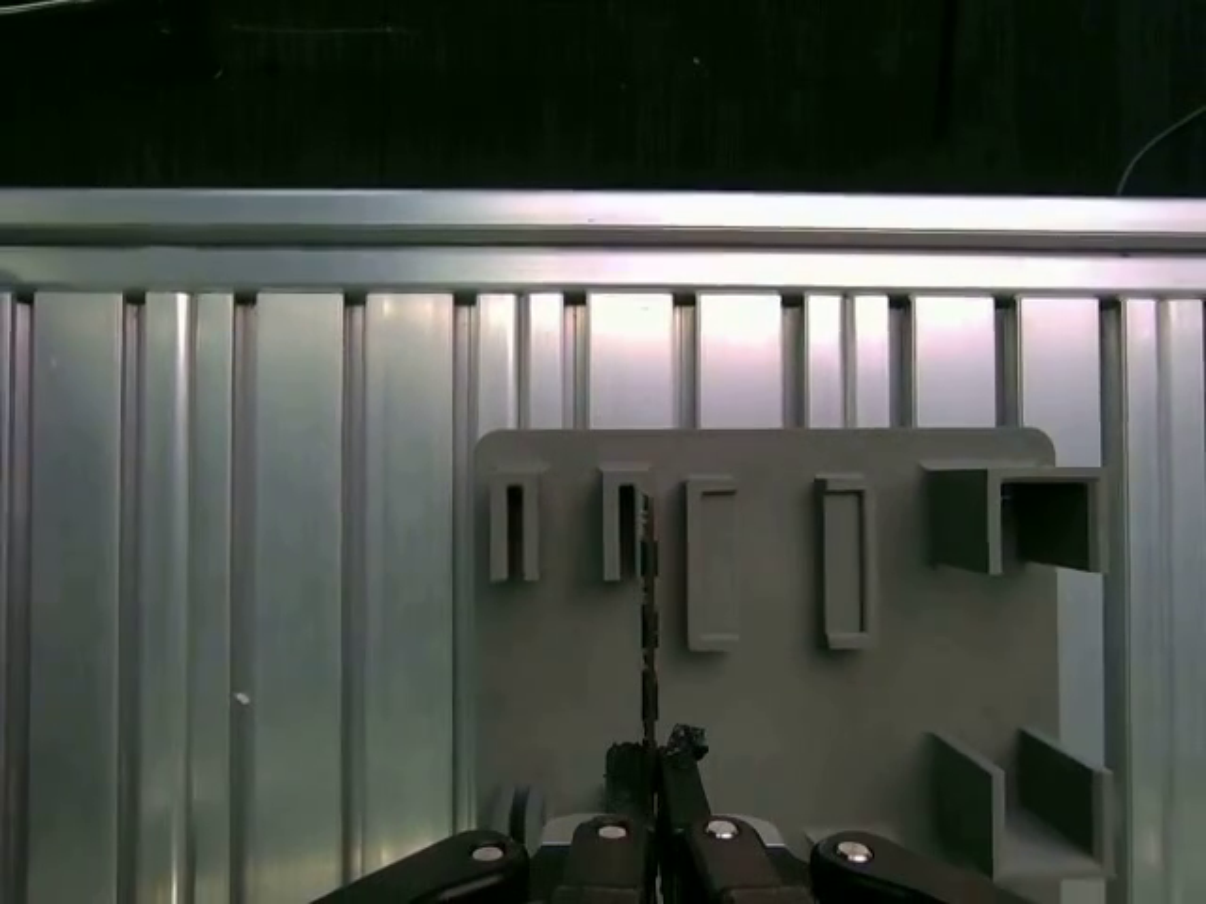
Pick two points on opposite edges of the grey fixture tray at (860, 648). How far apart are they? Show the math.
Real size ≈ 20.6 cm
Opposite edges: (477, 655), (1056, 655)
Apparent size = 1056 - 477 = 579 px
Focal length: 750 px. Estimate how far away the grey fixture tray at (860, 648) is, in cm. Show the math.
Distance from the camera = focal length × real size / apparent size = 750 × 20.6 / 579 = 26.7 cm
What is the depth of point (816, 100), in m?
1.096
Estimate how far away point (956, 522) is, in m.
0.247
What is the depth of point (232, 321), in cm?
26.6
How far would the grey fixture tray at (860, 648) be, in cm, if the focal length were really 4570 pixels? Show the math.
Distance from the camera = focal length × real size / apparent size = 4570 × 20.6 / 579 = 162.6 cm
